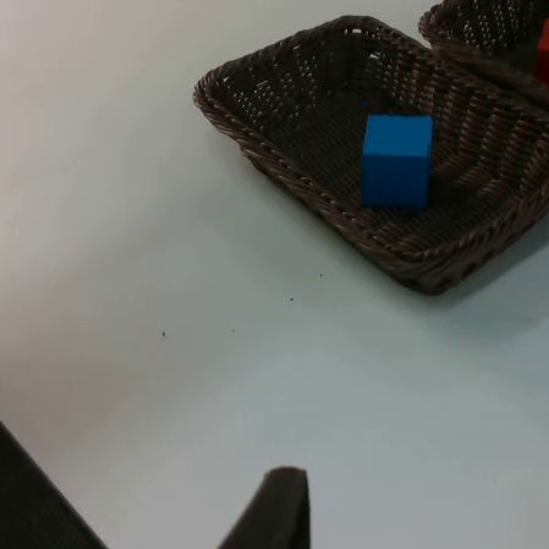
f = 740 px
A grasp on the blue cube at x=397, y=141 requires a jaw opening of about 0.048 meters.
